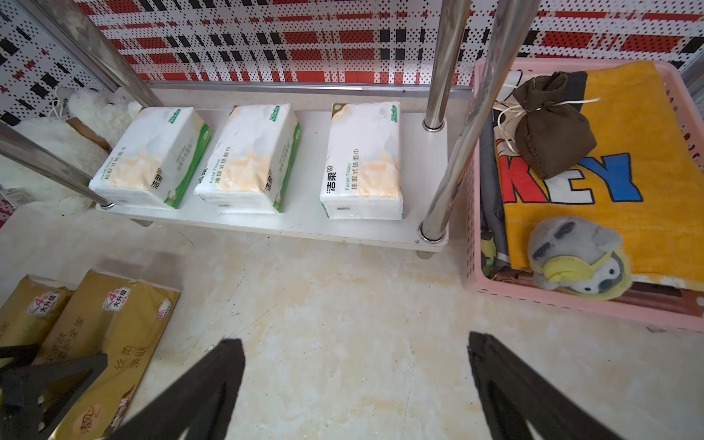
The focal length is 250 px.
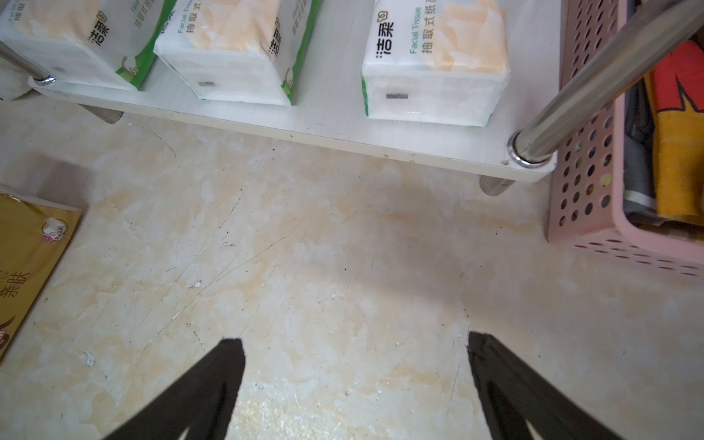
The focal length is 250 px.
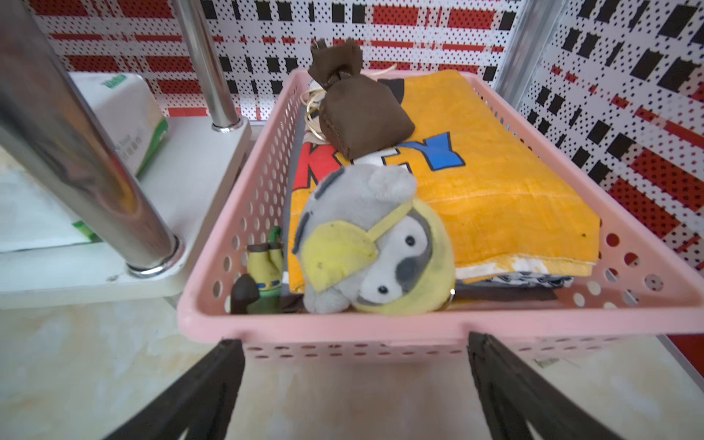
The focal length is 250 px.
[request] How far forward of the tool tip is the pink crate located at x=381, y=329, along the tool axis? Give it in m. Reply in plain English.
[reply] Estimated 0.014 meters.
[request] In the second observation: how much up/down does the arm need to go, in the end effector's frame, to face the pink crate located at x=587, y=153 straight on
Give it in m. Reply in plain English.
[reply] Approximately 0.042 meters up.
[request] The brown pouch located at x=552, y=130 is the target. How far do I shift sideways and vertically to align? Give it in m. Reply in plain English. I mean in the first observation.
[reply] Move 0.226 meters right and 0.044 meters up.
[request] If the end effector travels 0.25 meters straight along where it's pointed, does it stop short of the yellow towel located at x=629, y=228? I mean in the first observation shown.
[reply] No
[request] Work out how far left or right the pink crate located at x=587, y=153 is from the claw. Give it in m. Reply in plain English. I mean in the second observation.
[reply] My estimate is 0.186 meters right.
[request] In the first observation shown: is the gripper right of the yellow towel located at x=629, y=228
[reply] No
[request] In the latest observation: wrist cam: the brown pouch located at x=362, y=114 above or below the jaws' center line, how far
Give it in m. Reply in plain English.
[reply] Approximately 0.067 meters up.
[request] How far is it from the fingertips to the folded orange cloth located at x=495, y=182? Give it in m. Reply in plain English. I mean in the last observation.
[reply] Roughly 0.151 meters.
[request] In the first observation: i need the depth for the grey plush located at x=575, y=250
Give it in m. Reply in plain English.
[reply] That's 0.217 meters.
